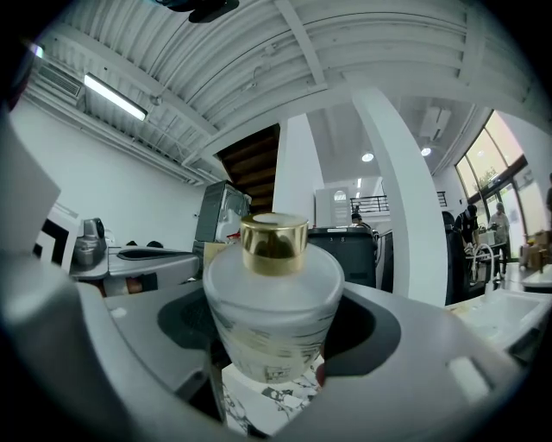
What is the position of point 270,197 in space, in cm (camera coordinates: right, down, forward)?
(-11.8, -38.6, 242.3)

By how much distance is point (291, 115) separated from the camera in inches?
49.36

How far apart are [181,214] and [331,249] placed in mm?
3074

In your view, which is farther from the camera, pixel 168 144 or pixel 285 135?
pixel 168 144

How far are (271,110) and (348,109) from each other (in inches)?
136.99

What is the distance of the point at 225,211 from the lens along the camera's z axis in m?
1.57

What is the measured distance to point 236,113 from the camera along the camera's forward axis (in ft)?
4.74

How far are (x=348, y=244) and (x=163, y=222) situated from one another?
10.411ft

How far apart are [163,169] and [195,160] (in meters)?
0.82

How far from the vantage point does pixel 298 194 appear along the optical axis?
140.6 centimetres

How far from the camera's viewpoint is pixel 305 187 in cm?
166.6

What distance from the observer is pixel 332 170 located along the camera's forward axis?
5.23 meters

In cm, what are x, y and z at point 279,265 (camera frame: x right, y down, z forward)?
(0.1, 2.1, 5.6)

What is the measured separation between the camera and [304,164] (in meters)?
1.69

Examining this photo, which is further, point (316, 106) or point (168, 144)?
point (168, 144)

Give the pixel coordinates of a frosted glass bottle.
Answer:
(274, 318)

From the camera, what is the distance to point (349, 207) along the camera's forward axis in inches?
68.62

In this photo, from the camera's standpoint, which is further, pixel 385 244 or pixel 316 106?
pixel 316 106
